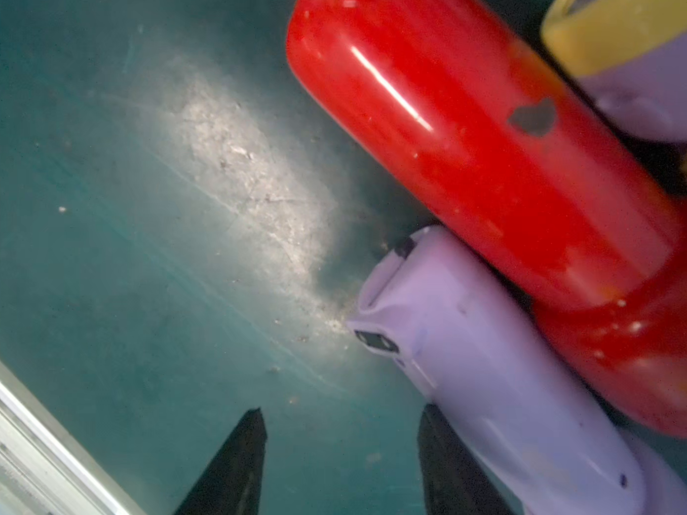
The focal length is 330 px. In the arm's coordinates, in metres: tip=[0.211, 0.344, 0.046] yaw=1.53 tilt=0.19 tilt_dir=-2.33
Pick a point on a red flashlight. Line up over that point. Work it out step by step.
Red flashlight: at (669, 301)
Spot straight below the gripper: (347, 352)
Gap right in the image ≈ 0.068 m
Gap up in the image ≈ 0.049 m
Image right, in the arm's axes = (cos(yaw), sin(yaw)) = (cos(1.53), sin(1.53)) = (0.041, 0.999)
Image up, in the arm's axes = (-sin(yaw), cos(yaw)) = (-0.999, 0.041)
Move = gap right × image right + gap up × image up = 0.068 × (0.041, 0.999) + 0.049 × (-0.999, 0.041) = (-0.046, 0.070) m
Target = tip + move = (0.211, 0.344) + (-0.046, 0.070) = (0.165, 0.414) m
Distance to move = √((-0.046)² + 0.070²) = 0.084 m
Already lined up (within 0.02 m)? 0.084 ≥ 0.02, so no
